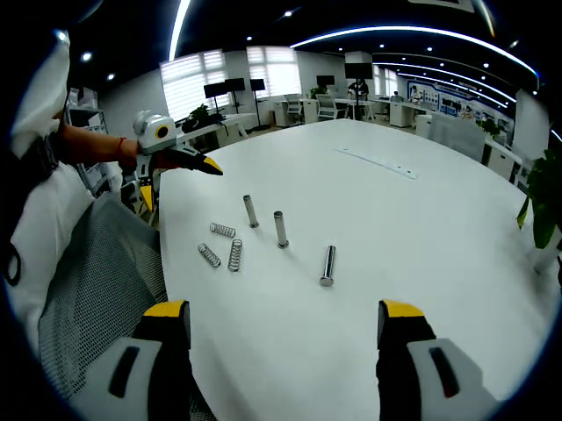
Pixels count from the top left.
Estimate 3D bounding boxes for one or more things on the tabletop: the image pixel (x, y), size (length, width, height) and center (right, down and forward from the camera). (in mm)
1. metal pin: [283, 243]; [16, 12, 58]; [1, 29, 259] mm

